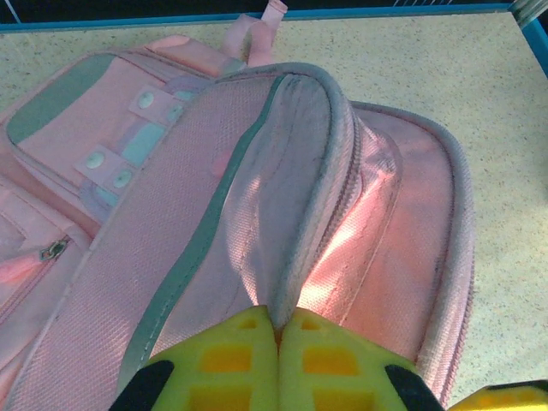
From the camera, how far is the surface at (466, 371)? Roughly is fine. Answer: 35 cm
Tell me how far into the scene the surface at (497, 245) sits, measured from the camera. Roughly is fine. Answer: 41 cm
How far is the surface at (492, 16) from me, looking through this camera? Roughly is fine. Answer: 55 cm
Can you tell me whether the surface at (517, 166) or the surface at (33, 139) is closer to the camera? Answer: the surface at (33, 139)
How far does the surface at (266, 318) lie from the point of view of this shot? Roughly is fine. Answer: 8 cm
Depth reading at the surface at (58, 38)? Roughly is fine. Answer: 35 cm
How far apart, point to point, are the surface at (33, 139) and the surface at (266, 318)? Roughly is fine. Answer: 26 cm
